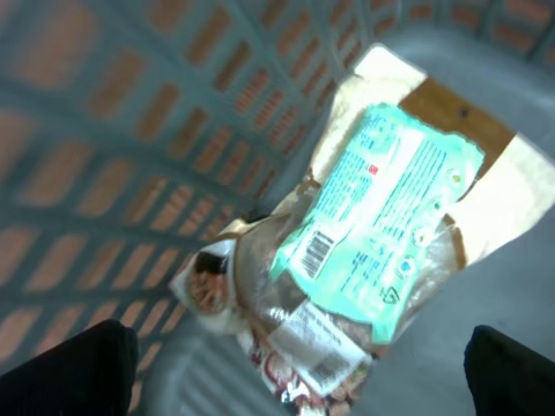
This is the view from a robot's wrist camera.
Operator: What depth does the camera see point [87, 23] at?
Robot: 0.112 m
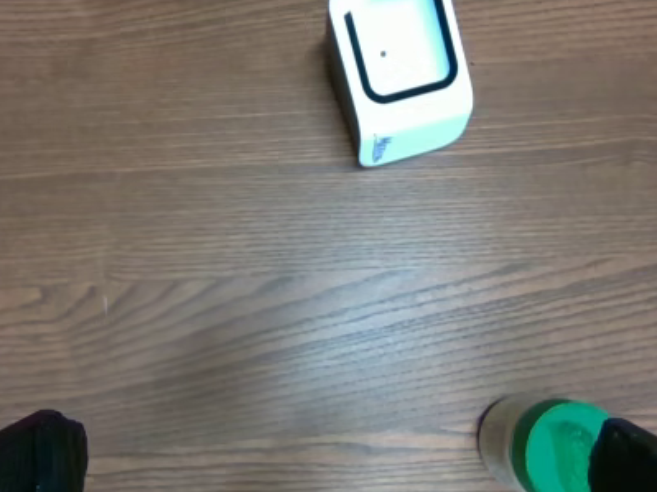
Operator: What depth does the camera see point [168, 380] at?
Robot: 0.387 m
